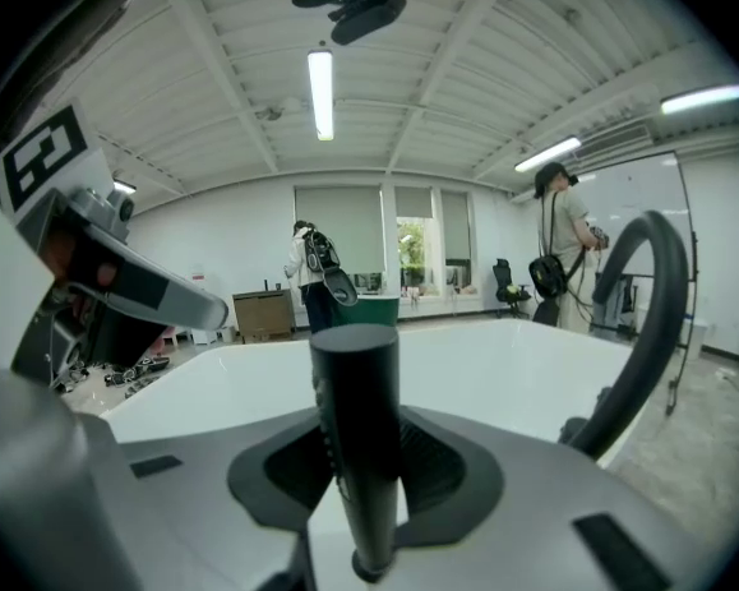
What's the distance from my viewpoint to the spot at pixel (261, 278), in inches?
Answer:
It's roughly 117 in from the lens.
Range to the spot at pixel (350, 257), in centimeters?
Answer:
Depth: 331 cm.
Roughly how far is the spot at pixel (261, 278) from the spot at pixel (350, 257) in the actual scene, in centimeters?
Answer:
roughly 156 cm
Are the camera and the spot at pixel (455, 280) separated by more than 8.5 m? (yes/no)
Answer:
No
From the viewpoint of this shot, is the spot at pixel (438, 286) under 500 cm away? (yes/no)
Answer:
Yes
